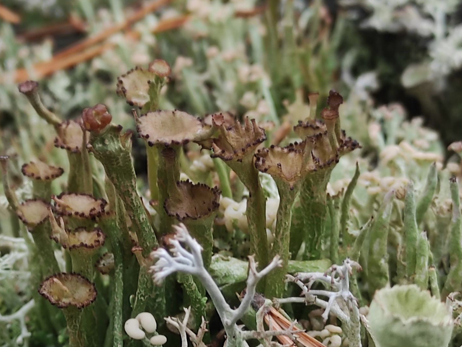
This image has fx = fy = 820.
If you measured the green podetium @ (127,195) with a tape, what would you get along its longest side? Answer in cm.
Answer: 2.3 centimeters
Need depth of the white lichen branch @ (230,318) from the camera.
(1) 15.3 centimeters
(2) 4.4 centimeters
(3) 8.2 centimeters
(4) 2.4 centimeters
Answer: (3)
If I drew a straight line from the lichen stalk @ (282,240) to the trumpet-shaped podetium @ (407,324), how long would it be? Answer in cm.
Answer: 2.3 centimeters
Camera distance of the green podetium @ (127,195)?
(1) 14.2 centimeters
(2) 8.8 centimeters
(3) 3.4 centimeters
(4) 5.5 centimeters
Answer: (2)
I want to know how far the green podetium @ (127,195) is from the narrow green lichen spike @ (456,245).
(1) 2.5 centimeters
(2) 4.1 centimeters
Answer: (2)
